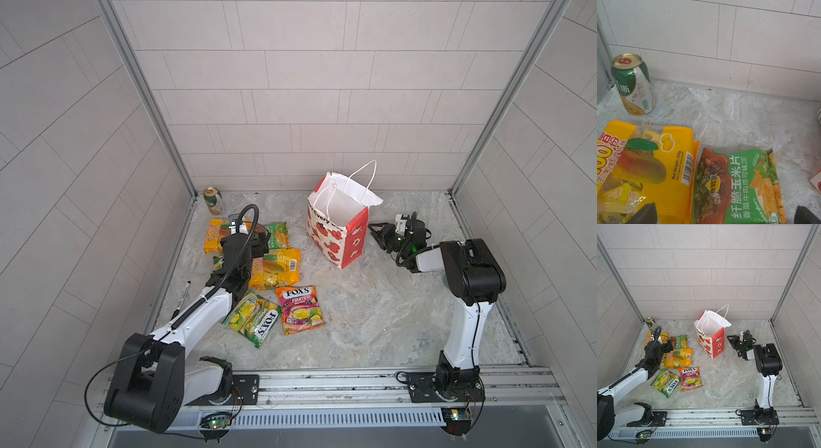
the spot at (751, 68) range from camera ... 46.6 cm
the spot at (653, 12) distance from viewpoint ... 42.1 cm
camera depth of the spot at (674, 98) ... 45.2 cm
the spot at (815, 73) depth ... 44.3 cm
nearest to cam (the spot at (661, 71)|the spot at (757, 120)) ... The spot at (757, 120)
